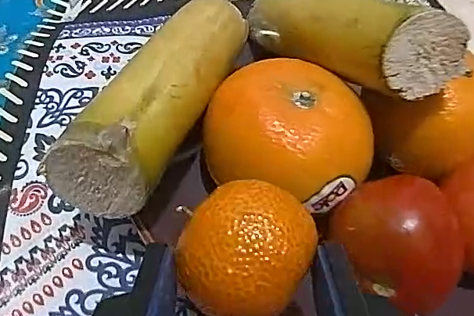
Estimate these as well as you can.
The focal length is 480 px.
Q: Taking max over x of the image's centre point and the red tomato at pixel <396, 228>, which would be picked, the object or the centre?
A: the object
Q: If the photo were rotated a quarter turn counterclockwise, would the red tomato at pixel <396, 228> end up nearer the bottom or top?
A: top
Q: Scanning upward from the bottom edge of the image, which of the large orange at pixel <283, 121> or the tiny mandarin at pixel <248, 245> do you hit last?
A: the large orange
